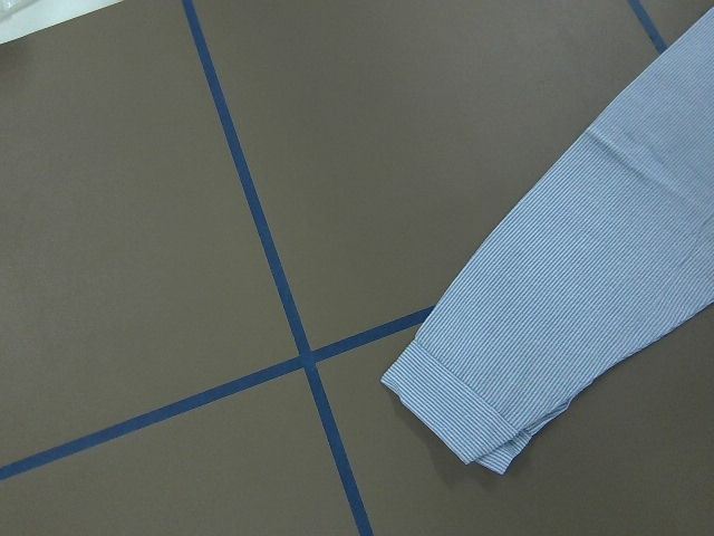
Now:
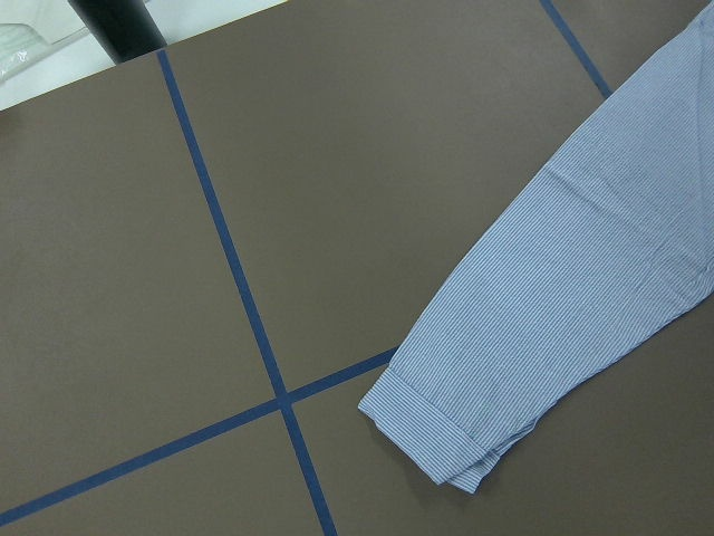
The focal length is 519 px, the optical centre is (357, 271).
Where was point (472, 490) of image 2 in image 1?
[502, 471]
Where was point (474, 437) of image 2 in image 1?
[506, 415]
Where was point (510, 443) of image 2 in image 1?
[542, 423]
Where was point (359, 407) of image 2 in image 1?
[383, 380]
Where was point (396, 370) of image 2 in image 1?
[423, 342]
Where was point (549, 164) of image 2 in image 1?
[591, 128]
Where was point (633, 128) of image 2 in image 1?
[682, 93]
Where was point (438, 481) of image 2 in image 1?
[467, 461]
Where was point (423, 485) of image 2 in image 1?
[450, 462]
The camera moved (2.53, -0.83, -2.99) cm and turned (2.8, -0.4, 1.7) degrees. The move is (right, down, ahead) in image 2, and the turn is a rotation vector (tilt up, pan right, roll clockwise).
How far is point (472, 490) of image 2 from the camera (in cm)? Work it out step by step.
In image 1: (502, 471)
Lens distortion: small
Without the rotation = (502, 471) rotated by (-2.8, 0.4, -1.7) degrees = (515, 497)
Shift in x = 515 - 472 = 43 px
Pixels from centre = 515 - 357 = 158 px
Depth = (focal length * move right - pixels from centre * move ahead) / shift = (519 * 2.53 - 158 * (-2.99)) / 43 = (1313.07 - (-472.42)) / 43 = 1785.49 / 43 = 41.5 cm
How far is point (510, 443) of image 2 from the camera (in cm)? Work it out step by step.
In image 1: (542, 423)
Lens distortion: small
Without the rotation = (542, 423) rotated by (-2.8, 0.4, -1.7) degrees = (554, 446)
Shift in x = 554 - 510 = 44 px
Pixels from centre = 554 - 357 = 197 px
Depth = (focal length * move right - pixels from centre * move ahead) / shift = (519 * 2.53 - 197 * (-2.99)) / 44 = (1313.07 - (-589.03)) / 44 = 1902.1 / 44 = 43.2 cm
